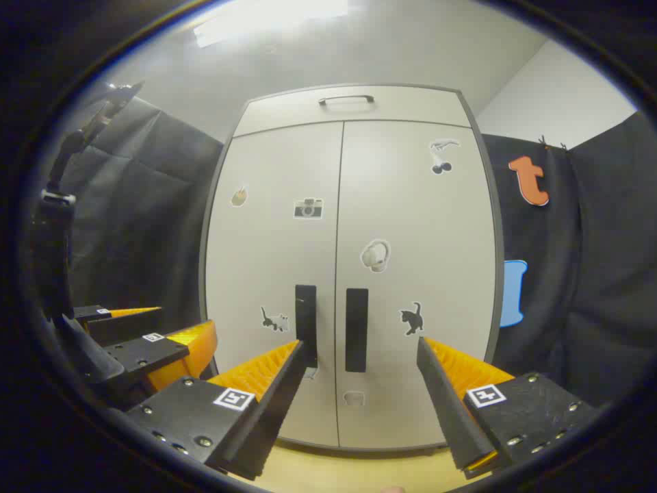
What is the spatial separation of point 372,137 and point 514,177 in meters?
0.623

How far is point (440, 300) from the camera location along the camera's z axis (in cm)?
28.0

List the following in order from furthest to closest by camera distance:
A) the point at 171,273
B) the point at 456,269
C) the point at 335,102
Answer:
the point at 171,273 > the point at 335,102 > the point at 456,269

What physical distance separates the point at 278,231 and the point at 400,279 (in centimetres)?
21.1

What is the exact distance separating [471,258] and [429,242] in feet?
0.241

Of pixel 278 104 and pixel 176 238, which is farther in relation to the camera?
pixel 176 238

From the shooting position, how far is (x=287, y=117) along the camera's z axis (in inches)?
16.02

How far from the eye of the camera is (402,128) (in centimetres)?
34.1

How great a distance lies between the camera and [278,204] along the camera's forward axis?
366mm

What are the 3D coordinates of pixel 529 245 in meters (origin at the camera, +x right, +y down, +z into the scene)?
(0.651, -0.010, 0.503)

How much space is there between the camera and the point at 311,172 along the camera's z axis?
36.1 centimetres

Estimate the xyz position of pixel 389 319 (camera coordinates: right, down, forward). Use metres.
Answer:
(0.086, 0.120, 0.294)

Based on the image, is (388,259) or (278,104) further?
(278,104)

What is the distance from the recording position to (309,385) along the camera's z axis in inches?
12.18

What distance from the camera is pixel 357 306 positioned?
0.307m

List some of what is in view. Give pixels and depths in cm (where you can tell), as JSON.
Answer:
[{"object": "dark bar handle", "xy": [346, 100], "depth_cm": 38.4}, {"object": "pale double-door shoe cabinet", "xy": [400, 226], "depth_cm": 31.1}, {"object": "dark stand", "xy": [57, 226]}]

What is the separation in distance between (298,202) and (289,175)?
6.5 cm

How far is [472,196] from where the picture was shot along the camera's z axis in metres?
0.291
